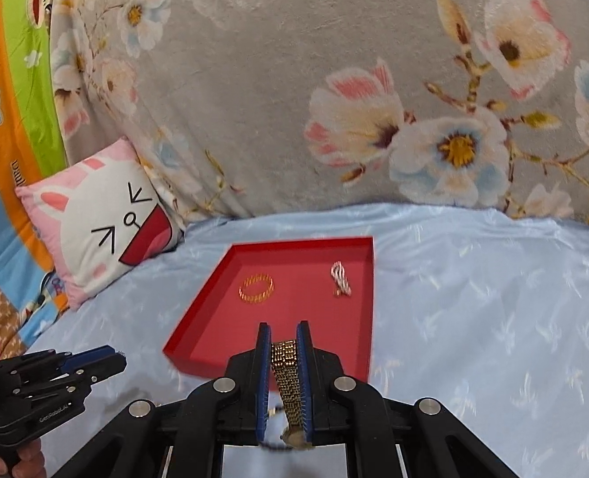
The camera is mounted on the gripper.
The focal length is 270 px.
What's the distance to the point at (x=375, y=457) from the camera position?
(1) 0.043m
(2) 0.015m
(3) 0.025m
1
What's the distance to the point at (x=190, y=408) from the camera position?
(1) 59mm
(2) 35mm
1
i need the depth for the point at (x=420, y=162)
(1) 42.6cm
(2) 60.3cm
1
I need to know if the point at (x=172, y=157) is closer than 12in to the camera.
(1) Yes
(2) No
2
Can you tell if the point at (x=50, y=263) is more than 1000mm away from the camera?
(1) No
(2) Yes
1
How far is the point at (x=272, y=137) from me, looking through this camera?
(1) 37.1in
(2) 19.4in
2
